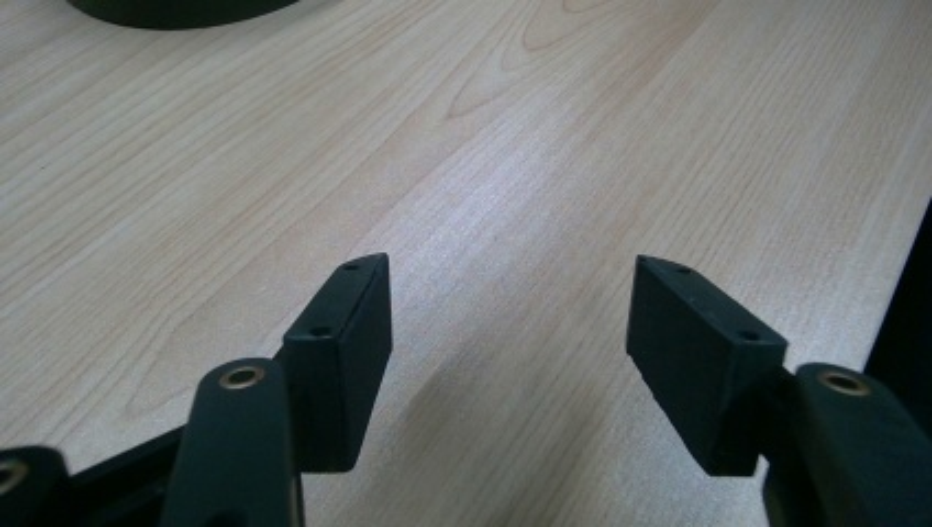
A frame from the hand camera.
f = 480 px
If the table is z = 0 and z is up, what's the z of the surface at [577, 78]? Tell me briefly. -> Measured up from the table, the surface at [577, 78] is at 0.0 centimetres.
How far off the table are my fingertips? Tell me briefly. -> The tool tip's height over the table is 1.7 centimetres.
